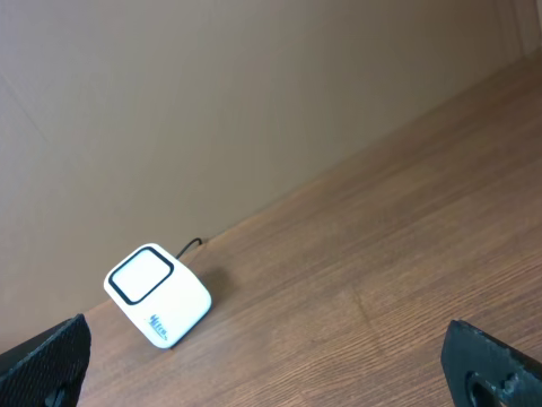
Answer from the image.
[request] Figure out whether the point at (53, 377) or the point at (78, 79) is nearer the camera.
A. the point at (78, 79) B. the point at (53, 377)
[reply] B.
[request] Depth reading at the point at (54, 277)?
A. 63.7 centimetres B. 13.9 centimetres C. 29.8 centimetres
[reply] A.
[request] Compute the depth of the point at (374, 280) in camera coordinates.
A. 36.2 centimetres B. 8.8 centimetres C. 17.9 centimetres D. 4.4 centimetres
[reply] A.
